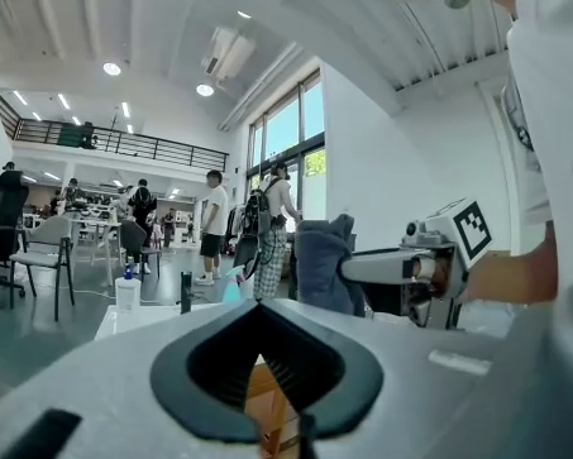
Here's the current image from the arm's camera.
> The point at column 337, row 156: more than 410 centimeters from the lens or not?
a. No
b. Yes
a
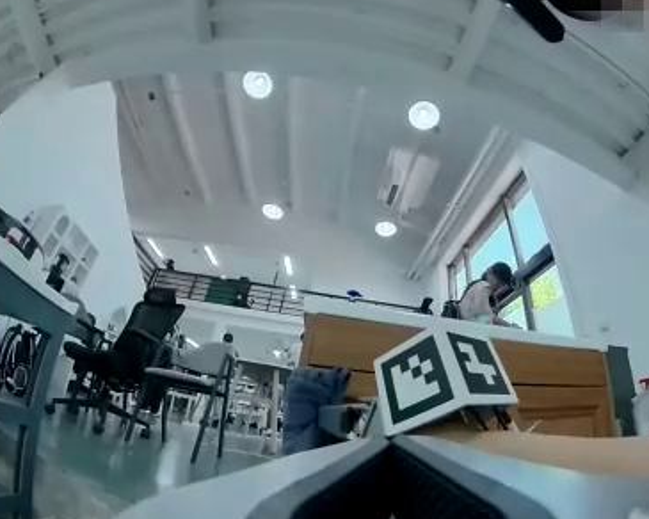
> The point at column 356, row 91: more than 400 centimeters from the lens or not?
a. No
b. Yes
b
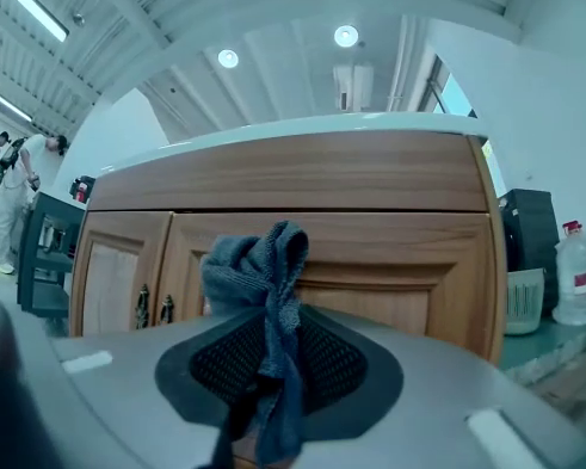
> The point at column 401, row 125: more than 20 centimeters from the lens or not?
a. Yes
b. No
b
